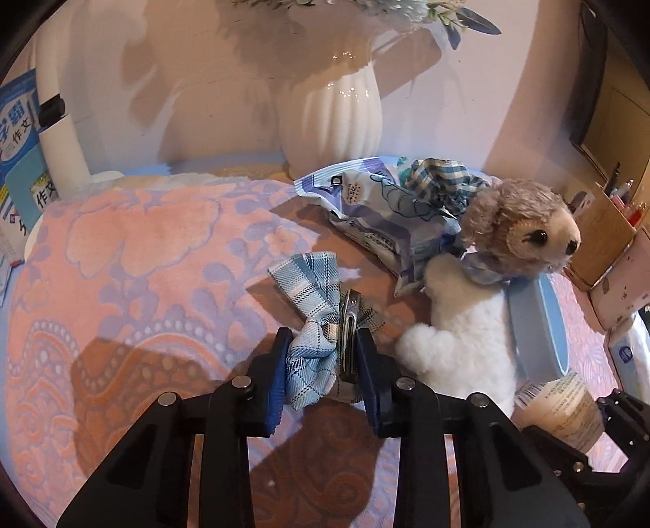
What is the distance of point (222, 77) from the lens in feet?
0.62

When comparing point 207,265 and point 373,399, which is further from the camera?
point 207,265

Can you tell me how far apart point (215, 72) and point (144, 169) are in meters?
0.15

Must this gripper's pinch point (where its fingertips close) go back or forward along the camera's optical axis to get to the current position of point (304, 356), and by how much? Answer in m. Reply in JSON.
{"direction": "back", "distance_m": 0.027}

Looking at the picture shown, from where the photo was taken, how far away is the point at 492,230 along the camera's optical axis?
0.08 metres

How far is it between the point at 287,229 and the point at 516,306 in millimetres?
150

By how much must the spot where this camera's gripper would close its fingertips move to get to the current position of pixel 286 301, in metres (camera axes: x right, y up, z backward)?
(-0.020, 0.017, -0.008)

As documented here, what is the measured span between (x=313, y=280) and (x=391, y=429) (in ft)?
0.27

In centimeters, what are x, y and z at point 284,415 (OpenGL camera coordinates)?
(-1.7, -6.6, -9.9)

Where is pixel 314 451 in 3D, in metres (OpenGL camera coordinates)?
(-0.003, -0.081, -0.090)

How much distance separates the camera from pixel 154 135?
0.21m

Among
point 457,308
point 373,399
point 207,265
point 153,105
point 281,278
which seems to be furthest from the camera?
point 153,105

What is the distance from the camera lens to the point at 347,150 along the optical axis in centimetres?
18.1

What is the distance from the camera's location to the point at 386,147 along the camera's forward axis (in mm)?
304

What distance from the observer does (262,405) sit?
0.07 metres

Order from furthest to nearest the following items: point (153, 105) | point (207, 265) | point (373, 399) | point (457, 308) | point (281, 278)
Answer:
point (153, 105), point (207, 265), point (281, 278), point (457, 308), point (373, 399)

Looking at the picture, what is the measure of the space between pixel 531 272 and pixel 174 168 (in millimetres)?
333

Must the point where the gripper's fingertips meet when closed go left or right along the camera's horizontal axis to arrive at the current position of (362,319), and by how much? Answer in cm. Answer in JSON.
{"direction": "right", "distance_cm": 2.1}

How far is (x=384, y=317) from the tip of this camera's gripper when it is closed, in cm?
3.8

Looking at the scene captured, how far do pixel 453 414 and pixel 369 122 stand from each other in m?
0.20

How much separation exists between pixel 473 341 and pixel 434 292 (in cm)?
3.3

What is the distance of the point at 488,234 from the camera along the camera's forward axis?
84 millimetres

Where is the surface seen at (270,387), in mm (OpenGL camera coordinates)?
(-17, -39, -76)

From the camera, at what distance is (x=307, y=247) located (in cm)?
16.6

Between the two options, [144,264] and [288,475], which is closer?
[288,475]

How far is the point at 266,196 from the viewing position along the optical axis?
0.19 meters

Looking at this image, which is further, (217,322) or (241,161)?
(241,161)
